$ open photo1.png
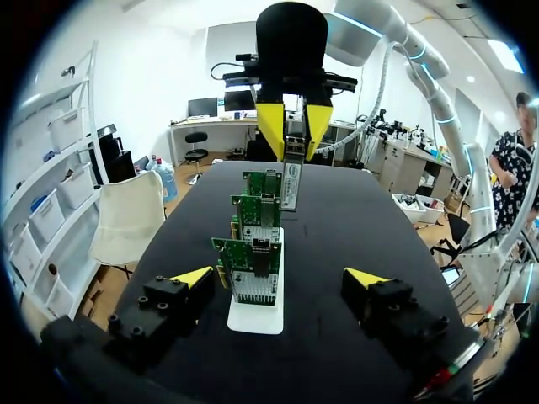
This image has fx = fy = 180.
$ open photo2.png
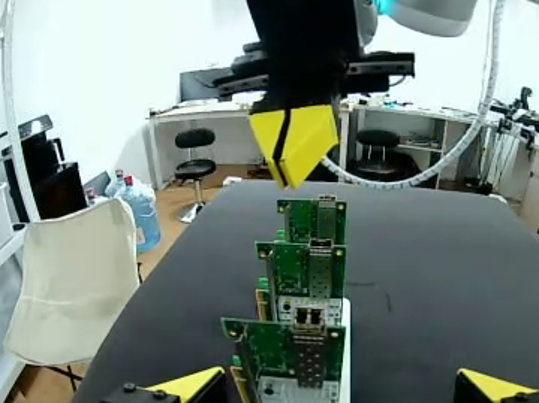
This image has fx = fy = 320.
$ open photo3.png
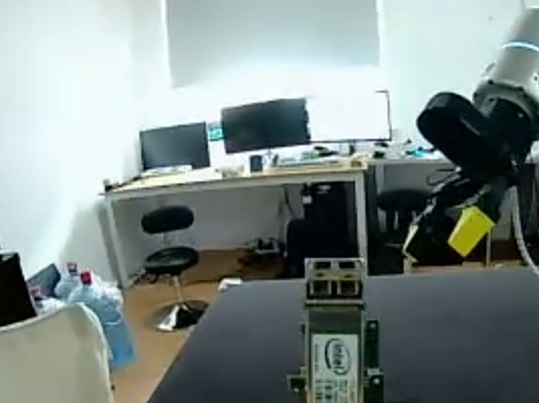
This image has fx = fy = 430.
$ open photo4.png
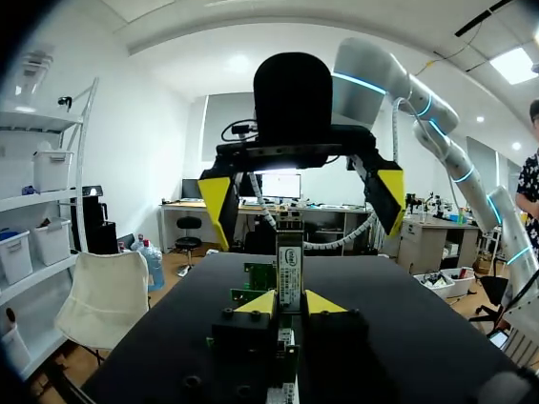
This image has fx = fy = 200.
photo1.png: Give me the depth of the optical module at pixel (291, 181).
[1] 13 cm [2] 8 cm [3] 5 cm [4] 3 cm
[1] 13 cm

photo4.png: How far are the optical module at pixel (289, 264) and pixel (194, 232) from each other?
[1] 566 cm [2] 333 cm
[2] 333 cm

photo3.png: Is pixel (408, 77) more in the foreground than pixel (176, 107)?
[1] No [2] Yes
[2] Yes

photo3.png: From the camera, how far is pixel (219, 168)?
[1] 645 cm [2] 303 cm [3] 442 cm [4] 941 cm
[2] 303 cm

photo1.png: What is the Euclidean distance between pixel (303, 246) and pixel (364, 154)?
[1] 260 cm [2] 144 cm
[1] 260 cm

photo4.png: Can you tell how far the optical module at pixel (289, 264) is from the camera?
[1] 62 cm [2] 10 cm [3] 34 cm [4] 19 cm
[2] 10 cm

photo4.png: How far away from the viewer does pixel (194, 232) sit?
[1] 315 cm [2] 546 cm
[1] 315 cm

